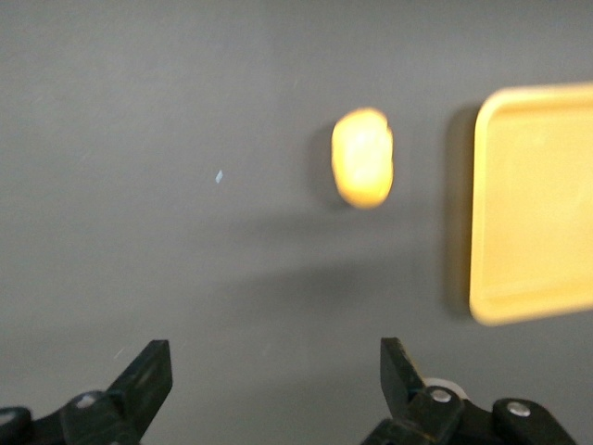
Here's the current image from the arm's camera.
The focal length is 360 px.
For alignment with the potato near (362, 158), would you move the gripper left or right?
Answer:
Right.
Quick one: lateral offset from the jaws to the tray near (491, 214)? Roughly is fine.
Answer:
Right 24 centimetres.
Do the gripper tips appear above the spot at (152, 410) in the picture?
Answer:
Yes.
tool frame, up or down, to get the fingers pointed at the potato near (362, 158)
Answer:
Up.
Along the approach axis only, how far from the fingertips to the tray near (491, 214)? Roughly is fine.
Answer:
27 centimetres.
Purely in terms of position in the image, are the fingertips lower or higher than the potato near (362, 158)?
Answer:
Lower.
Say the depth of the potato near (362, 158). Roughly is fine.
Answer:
34 centimetres.
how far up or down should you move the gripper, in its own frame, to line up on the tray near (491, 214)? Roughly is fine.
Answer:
Up 5 centimetres.
